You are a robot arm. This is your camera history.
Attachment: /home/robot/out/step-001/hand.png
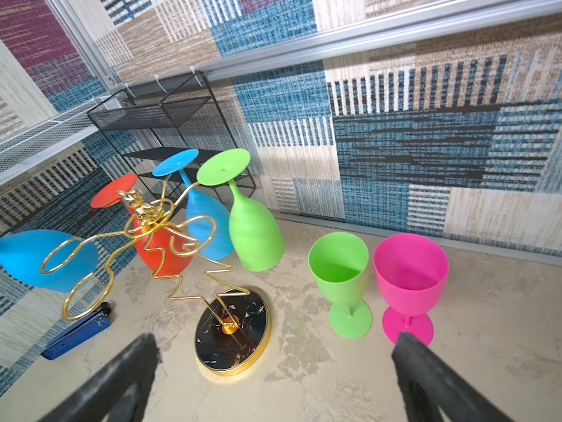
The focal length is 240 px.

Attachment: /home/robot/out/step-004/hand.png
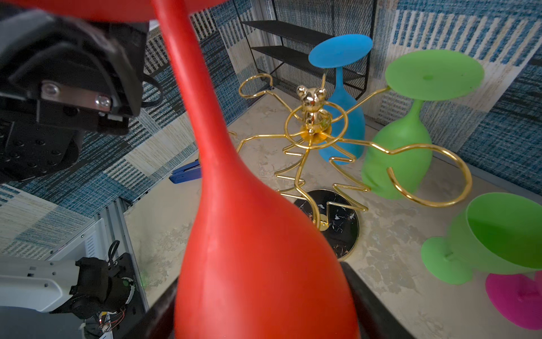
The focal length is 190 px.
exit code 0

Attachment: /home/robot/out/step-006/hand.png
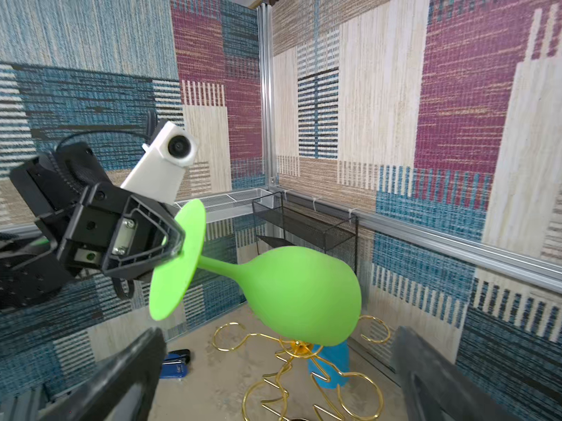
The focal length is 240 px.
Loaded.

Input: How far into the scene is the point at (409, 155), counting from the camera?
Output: 20.0 in
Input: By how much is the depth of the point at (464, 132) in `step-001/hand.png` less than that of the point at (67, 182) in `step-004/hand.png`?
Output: 6.0 in
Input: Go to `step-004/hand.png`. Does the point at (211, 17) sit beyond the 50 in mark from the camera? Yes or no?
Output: No
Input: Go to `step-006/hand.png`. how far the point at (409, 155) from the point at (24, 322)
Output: 38.1 in
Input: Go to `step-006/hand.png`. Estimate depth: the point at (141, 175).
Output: 8.9 in
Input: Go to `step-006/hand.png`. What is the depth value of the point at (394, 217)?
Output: 22.4 in
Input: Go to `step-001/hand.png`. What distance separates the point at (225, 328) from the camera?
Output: 18.8 in
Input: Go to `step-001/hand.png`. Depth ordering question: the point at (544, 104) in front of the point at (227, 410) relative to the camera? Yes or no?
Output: Yes
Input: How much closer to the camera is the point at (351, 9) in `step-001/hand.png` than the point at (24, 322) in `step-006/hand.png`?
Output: 8.4 in
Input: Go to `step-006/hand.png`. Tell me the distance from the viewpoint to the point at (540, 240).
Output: 15.0 in
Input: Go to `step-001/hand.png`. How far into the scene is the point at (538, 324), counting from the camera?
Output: 14.5 in
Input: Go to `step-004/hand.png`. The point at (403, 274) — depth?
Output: 13.8 in
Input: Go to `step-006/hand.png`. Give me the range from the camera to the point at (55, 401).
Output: 23.4 in
